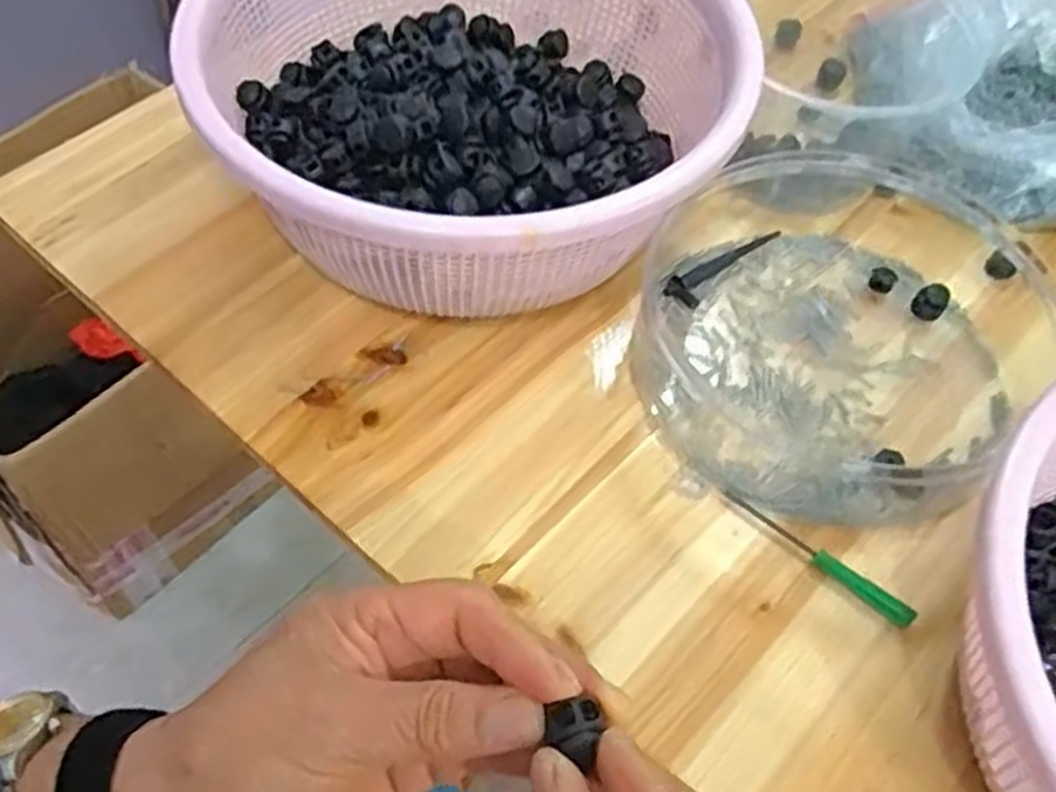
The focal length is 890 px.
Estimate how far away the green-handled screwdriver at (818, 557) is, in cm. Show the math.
Edges: (730, 493), (913, 624)
Physical span across the view ≈ 10.3 cm
Span in the image = √((913 − 730)² + (624 − 493)²) = 225 px
Distance from the camera = focal length × physical span / span in the image = 890 × 10.3 / 225 = 40.7 cm
